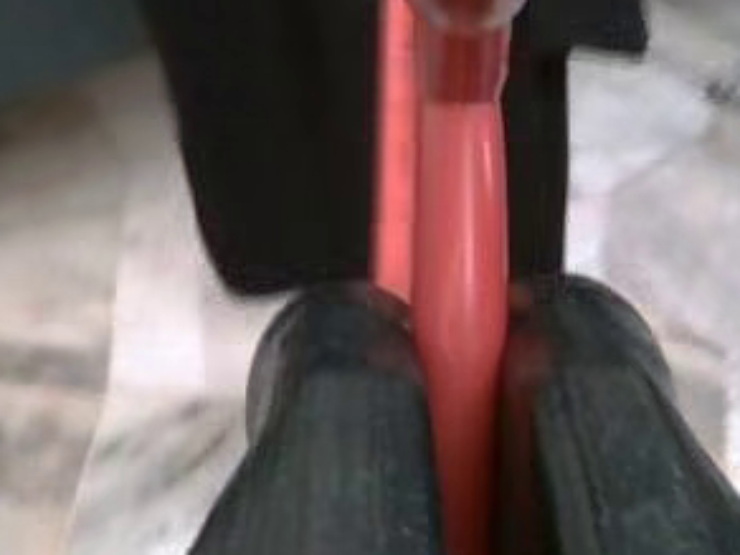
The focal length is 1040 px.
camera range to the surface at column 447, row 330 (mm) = 84
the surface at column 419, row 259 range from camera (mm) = 86
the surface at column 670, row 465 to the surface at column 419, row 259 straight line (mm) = 29
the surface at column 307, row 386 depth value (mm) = 75
